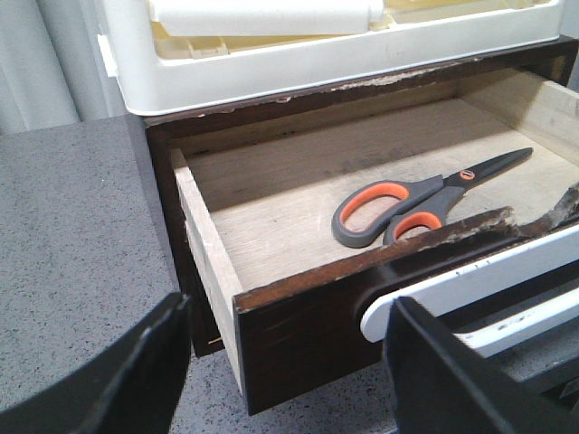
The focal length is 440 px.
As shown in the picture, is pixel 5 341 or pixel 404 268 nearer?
pixel 404 268

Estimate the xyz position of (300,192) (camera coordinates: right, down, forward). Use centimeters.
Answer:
(0.8, -0.5, 33.1)

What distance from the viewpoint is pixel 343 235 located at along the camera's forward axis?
0.284 meters

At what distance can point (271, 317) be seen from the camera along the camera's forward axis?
0.174 m

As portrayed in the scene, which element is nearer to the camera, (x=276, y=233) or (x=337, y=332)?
(x=337, y=332)

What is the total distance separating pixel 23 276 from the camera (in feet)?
1.458

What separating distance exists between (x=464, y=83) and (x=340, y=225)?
0.247 meters

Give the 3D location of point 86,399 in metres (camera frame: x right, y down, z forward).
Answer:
(-0.030, 0.030, 0.067)

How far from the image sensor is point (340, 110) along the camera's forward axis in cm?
41.3

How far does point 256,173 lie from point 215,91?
0.103 m

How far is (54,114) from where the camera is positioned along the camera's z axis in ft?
2.310

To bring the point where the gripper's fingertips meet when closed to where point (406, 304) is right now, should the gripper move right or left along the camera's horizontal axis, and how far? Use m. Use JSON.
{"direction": "right", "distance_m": 0.028}

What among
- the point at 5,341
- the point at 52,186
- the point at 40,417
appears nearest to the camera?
the point at 40,417

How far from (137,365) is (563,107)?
0.384m

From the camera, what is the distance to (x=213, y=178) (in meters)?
0.344

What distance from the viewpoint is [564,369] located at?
35.2 centimetres

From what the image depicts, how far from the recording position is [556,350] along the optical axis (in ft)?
1.193

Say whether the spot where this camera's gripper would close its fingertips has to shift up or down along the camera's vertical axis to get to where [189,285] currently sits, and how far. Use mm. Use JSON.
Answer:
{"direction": "down", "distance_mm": 28}

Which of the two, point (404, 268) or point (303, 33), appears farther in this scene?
point (303, 33)

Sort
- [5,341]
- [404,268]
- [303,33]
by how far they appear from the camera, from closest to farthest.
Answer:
[404,268] < [303,33] < [5,341]

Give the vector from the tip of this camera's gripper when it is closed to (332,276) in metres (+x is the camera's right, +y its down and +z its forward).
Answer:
(0.017, -0.002, 0.062)

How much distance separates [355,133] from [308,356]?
24.6 cm

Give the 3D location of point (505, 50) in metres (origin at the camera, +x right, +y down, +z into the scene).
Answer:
(0.158, -0.109, 0.330)

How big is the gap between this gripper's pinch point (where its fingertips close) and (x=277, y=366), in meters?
0.086

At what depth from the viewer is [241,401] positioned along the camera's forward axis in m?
0.333

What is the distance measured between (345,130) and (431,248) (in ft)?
0.748

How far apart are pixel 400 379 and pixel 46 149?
671mm
